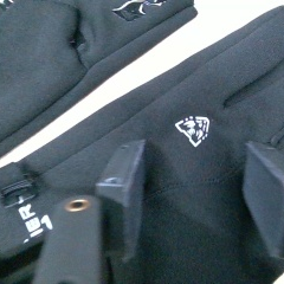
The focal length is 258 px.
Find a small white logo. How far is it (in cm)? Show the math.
Position in the image: (193, 132)
Endpoints: (185, 136), (205, 117)
Span in pixels = √((205 − 185)² + (136 − 117)²) = 28 px
Actual span ≈ 1.0 cm
Distance from the camera = focal length × actual span ÷ span in pixels = 258 × 1.0 ÷ 28 = 9.2 cm
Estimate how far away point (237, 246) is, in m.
0.081
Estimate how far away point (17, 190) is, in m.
0.090
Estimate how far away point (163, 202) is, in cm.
8.5
